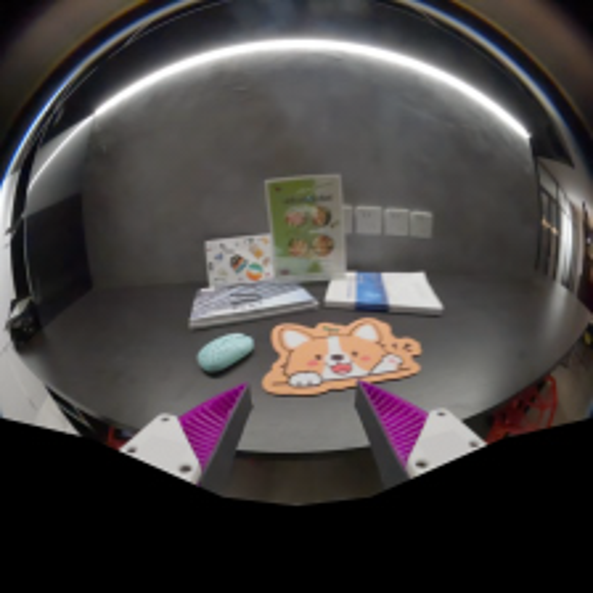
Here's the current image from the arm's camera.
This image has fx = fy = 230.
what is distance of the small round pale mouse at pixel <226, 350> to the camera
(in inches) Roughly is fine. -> 14 inches
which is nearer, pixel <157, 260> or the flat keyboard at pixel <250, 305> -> The flat keyboard at pixel <250, 305>
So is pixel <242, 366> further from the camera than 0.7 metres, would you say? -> No
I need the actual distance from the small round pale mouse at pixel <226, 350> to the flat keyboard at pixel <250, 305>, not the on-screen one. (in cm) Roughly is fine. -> 20 centimetres
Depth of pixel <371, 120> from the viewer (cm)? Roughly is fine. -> 56 centimetres
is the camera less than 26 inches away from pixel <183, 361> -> Yes
